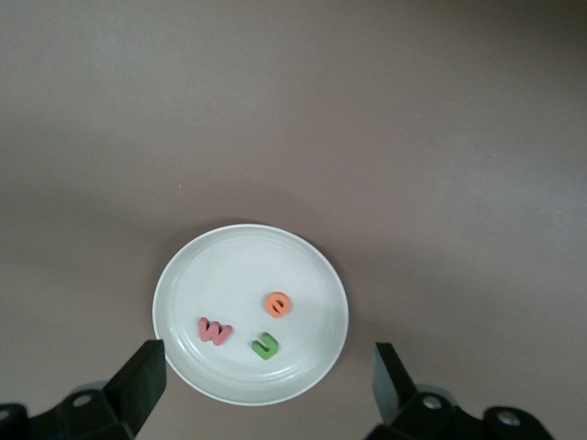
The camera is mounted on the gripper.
[INFO] true width of the plate at (221, 279): 0.20 metres.
